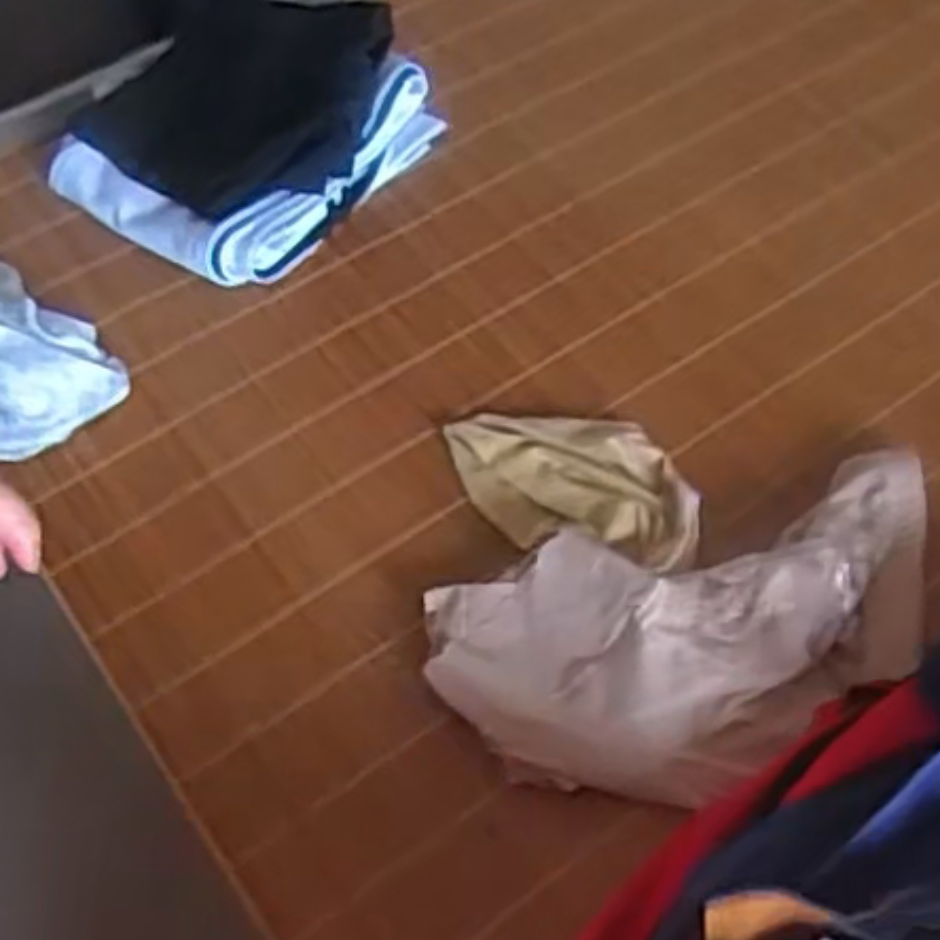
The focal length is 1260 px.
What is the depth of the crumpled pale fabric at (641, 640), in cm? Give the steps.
Opposite edges: (422, 672), (927, 539)
True size ~ 32.4 cm
Size in the image = sqrt((927 - 422)**2 + (672 - 539)**2) = 522 px
Depth = focal length * true size / size in the image = 1260 * 32.4 / 522 = 78.2 cm
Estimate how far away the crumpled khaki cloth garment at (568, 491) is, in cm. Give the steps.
Opposite edges: (451, 463), (700, 501)
True size ~ 17.0 cm
Size in the image = sqrt((700 - 451)**2 + (501 - 463)**2) = 252 px
Depth = focal length * true size / size in the image = 1260 * 17.0 / 252 = 85.0 cm
